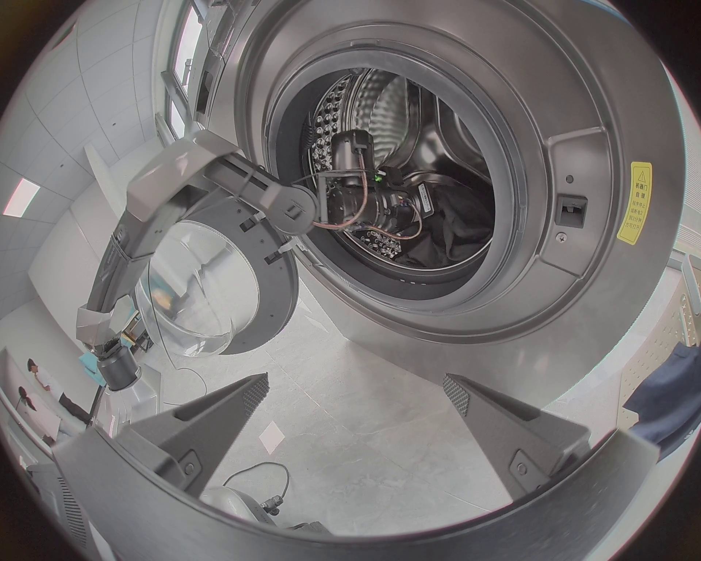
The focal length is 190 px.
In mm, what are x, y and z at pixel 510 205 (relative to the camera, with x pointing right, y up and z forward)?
(111, 52, 103)

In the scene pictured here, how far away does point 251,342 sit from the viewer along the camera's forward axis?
0.43 m

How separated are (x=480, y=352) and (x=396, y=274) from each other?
7.37 inches

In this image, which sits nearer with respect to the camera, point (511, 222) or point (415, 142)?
point (511, 222)

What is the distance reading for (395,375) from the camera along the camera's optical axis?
0.46 metres

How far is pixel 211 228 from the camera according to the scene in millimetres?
289

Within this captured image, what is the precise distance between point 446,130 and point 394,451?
65.5cm

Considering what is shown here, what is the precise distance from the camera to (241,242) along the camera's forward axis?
1.037 ft

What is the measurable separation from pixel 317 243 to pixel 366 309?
16.1 cm

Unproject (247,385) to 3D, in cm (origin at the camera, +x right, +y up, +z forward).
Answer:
(-5.3, -5.4, 8.2)

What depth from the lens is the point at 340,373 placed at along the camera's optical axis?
0.52 meters

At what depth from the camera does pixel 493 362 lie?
22.2 centimetres

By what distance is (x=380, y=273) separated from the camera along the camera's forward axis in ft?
1.14

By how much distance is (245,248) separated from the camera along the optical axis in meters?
0.32

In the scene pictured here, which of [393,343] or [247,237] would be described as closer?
[247,237]

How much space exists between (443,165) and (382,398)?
552mm

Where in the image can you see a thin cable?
(288, 480)

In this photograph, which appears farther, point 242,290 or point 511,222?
point 242,290
